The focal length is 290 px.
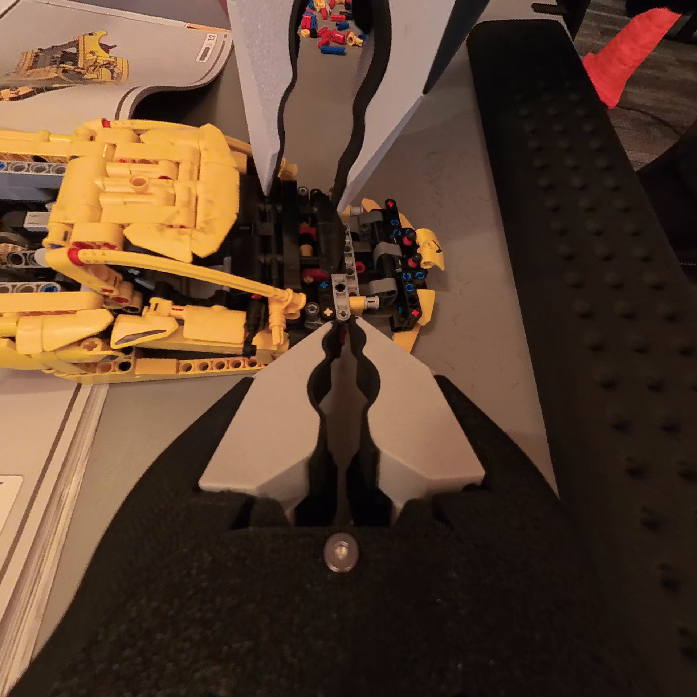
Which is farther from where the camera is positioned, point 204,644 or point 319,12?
point 319,12

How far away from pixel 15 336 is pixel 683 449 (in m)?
0.30

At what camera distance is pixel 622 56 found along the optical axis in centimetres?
129.7

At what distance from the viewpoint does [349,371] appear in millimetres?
167

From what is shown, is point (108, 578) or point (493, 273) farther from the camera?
point (493, 273)

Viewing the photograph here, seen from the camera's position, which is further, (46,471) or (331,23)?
(331,23)

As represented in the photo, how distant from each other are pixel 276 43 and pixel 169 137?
0.182 ft

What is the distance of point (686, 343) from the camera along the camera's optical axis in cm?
16.7

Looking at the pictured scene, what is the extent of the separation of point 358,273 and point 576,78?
31.4 cm

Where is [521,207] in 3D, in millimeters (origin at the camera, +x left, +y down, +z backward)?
(-128, -105, -217)

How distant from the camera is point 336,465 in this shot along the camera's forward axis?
146 millimetres

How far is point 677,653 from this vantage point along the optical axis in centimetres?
11.4

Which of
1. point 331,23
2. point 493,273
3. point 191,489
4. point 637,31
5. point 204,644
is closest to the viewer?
point 204,644

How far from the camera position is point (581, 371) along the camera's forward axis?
0.16 metres

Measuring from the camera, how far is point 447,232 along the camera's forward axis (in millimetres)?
217

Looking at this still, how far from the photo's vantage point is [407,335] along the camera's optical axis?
0.564 feet

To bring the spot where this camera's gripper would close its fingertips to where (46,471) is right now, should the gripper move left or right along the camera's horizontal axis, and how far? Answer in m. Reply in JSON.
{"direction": "left", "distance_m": 0.136}

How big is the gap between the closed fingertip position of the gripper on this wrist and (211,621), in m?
0.12

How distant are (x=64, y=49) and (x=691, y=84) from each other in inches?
122.41

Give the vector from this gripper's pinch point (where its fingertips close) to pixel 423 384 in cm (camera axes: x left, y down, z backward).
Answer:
(-2.4, 2.6, 6.1)

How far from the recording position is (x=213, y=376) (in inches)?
6.19

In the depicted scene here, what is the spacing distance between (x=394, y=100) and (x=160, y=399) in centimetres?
17.5

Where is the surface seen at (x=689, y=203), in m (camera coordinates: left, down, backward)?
(-0.297, -0.127, -0.255)

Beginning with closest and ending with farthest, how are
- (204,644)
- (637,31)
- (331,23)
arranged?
(204,644), (331,23), (637,31)

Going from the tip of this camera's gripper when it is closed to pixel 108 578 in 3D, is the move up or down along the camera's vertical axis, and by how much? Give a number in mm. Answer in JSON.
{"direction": "down", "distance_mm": 53}

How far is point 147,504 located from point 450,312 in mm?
178

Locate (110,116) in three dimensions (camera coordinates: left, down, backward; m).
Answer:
(0.132, -0.128, -0.162)
